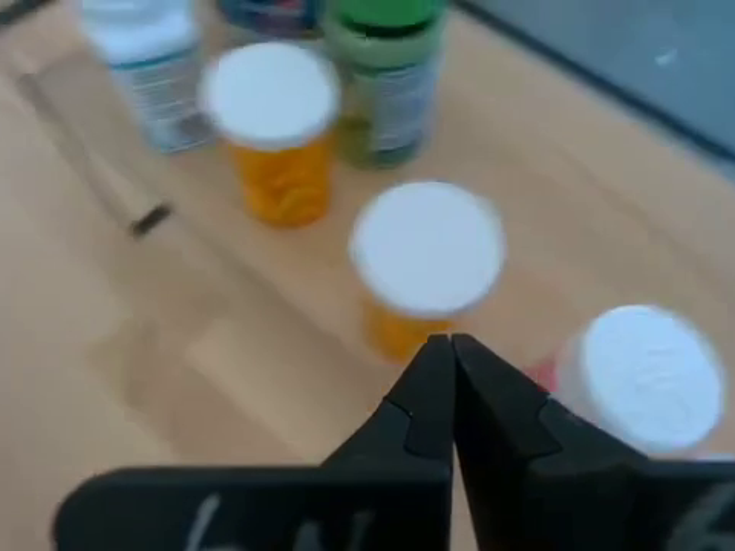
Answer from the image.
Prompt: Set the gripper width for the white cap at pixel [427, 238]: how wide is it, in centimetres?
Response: 4.7 cm

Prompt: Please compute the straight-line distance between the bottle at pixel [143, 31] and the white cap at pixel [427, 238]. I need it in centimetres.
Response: 13.3 cm

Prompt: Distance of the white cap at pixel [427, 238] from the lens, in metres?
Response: 0.152 m

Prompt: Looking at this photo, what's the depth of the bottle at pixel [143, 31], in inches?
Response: 7.1 in

